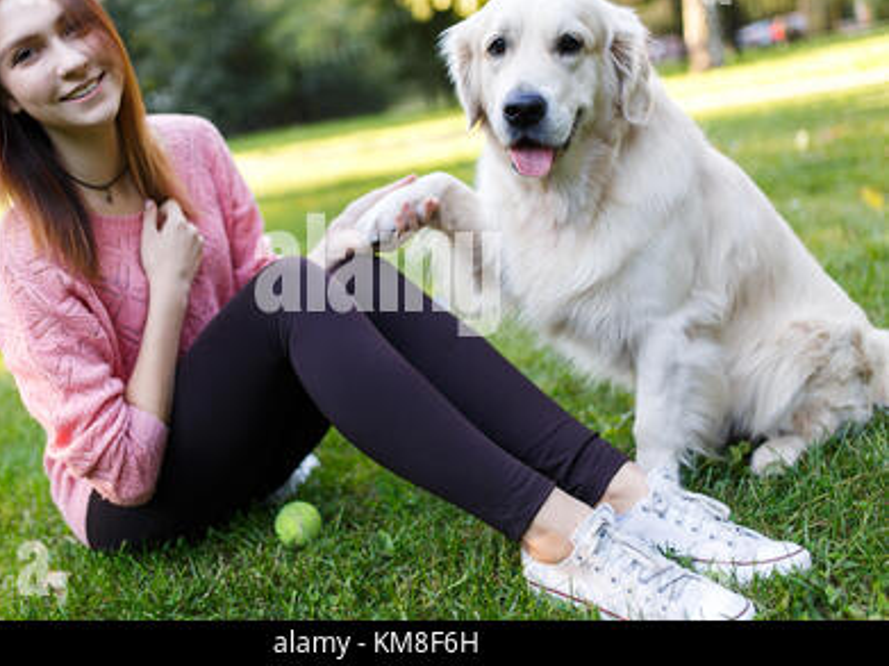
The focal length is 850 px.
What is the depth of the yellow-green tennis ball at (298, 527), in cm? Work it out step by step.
Edge pixels: (274, 524), (322, 524)
True span ≈ 12.0 cm
Span in pixels = 322 - 274 = 48 px
Distance = focal length × true span / span in pixels = 850 × 12.0 / 48 = 212.5 cm
